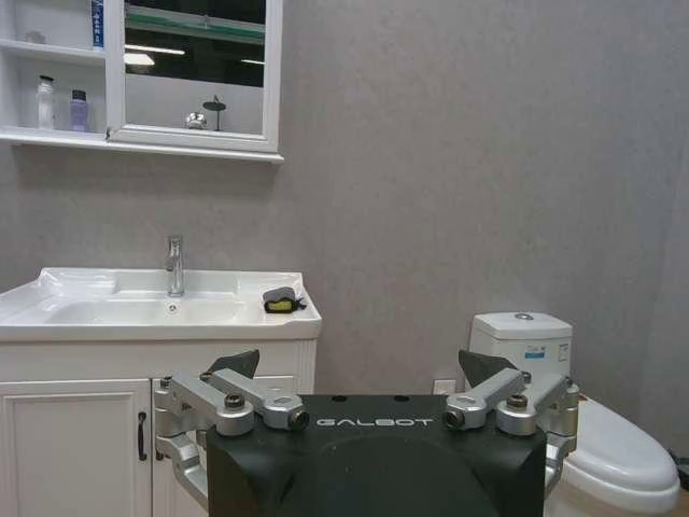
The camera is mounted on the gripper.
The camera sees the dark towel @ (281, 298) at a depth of 1.18 metres.
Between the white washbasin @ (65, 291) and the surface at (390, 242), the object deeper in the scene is the surface at (390, 242).
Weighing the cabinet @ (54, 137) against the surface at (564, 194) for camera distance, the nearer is the cabinet @ (54, 137).
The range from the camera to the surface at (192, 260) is 1.37 metres.
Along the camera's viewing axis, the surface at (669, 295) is 1.73 metres out.
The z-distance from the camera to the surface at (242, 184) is 1.36 metres.
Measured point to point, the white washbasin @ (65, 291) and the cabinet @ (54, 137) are 0.45 metres apart.
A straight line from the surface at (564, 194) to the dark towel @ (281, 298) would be 1.18 metres long.
